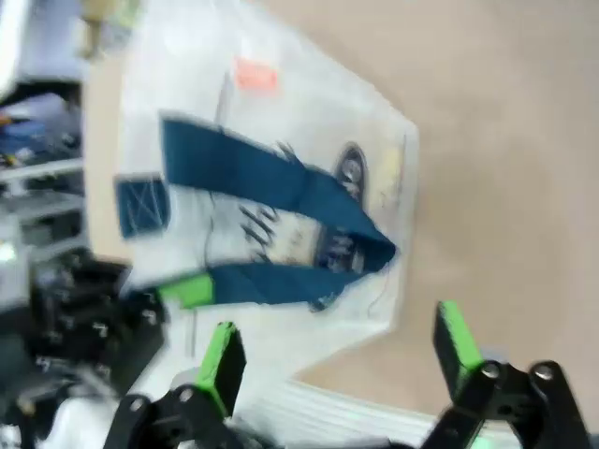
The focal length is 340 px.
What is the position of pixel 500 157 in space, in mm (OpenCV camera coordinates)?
(225, -83, 318)

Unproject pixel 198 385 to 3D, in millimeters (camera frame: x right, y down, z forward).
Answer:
(-27, 43, 89)

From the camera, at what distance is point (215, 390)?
0.294ft

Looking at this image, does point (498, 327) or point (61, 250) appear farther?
point (61, 250)

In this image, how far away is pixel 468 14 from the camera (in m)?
0.300

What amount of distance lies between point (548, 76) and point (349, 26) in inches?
10.08

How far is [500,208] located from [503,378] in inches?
12.27

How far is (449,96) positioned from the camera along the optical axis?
336 mm

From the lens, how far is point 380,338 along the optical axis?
16.78 inches

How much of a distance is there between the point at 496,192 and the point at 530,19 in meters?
0.213

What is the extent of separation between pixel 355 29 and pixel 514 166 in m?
0.257

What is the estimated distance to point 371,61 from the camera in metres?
0.379

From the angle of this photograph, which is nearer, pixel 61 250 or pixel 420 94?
pixel 420 94

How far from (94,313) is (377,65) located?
15.41 inches

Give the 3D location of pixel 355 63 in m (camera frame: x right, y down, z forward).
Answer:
(0.078, -0.216, 0.390)

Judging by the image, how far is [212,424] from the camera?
7.5cm

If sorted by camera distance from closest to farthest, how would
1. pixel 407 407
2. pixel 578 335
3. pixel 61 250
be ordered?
pixel 578 335
pixel 407 407
pixel 61 250

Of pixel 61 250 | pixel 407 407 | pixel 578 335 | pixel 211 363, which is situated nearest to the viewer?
pixel 211 363

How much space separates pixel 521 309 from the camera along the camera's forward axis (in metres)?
0.324

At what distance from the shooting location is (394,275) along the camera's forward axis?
400mm

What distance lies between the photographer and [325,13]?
0.398 metres

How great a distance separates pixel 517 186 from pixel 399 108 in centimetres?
16.3

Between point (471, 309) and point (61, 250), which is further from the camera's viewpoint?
point (61, 250)
